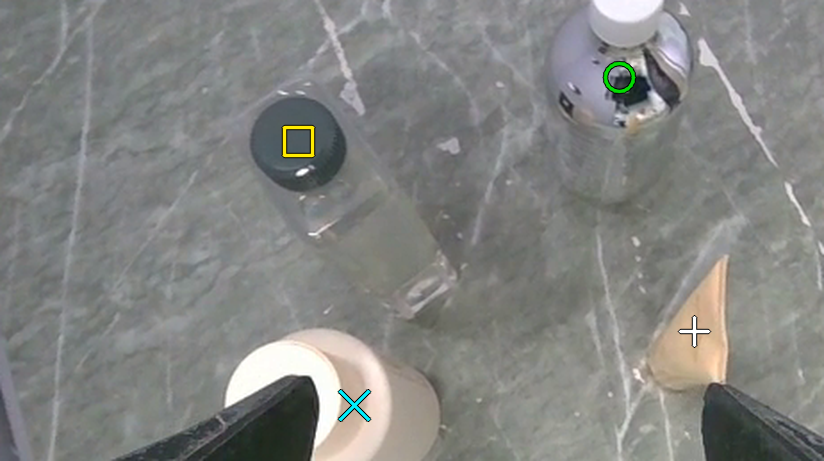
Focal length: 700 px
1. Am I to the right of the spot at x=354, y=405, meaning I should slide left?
yes
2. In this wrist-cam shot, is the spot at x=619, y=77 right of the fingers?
yes
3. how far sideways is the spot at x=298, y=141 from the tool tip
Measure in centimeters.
Measured left/right from the fingertips, the spot at x=298, y=141 sits 8.6 cm to the left.
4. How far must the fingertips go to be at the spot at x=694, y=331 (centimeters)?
The distance separating the spot at x=694, y=331 from the fingertips is 17.4 cm.
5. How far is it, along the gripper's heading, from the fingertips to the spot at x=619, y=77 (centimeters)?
The gripper's remaining advance to be level with the spot at x=619, y=77 is 20.5 cm.
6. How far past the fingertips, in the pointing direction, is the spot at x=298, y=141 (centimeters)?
Moving straight along its axis, the tool tip reaches the level of the spot at x=298, y=141 after 13.9 cm.
